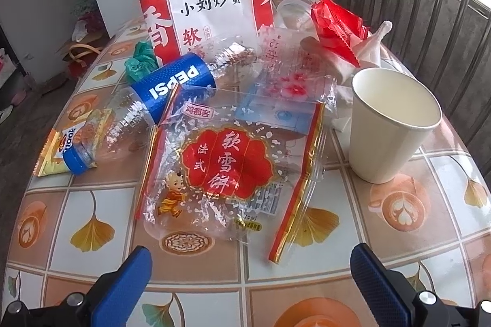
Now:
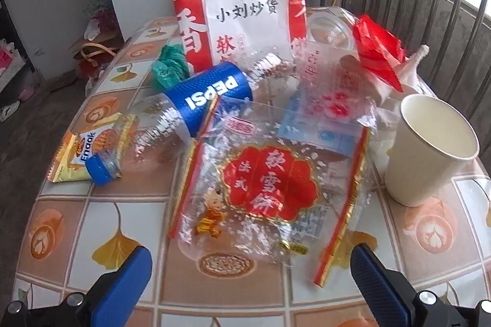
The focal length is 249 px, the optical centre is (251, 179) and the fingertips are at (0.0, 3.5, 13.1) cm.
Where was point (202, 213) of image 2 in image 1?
[163, 194]
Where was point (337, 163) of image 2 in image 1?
[293, 141]
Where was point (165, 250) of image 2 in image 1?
[132, 231]
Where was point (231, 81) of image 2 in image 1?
[192, 70]
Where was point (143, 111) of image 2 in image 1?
[118, 105]
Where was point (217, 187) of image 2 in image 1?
[178, 170]
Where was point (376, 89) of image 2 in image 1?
[336, 67]
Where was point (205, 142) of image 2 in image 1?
[166, 128]
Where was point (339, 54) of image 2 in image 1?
[300, 37]
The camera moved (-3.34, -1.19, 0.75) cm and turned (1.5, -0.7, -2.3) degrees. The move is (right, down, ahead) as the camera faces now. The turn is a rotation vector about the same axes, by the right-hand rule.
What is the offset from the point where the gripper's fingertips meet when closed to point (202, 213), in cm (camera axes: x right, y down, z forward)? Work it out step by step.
Same point in image 1: (163, 194)
Lens distortion: too large to triangulate
Depth by eye ≈ 19.7 cm
Right of the camera = (x − centre x) × depth / focal length = (202 − 251) × 19.7 / 249 = -3.9 cm
Down from the camera = (y − centre y) × depth / focal length = (213 − 179) × 19.7 / 249 = 2.7 cm
Offset = (right, down, depth) − fingertips = (-3.9, 2.7, 19.7) − (0.0, 3.5, 13.1) = (-3.9, -0.8, 6.6) cm
If I closed now, would that point be between the fingertips? no
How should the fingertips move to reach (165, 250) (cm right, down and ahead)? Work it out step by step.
Same point in image 1: (132, 231)
Lens distortion: too large to triangulate
Depth by eye ≈ 19.3 cm
Right of the camera ≈ -7.2 cm
Down from the camera ≈ 5.9 cm
Offset = (right, down, depth) − fingertips = (-7.2, 5.9, 19.3) − (0.0, 3.5, 13.1) = (-7.2, 2.4, 6.2) cm
If I closed now, would that point be between the fingertips? no
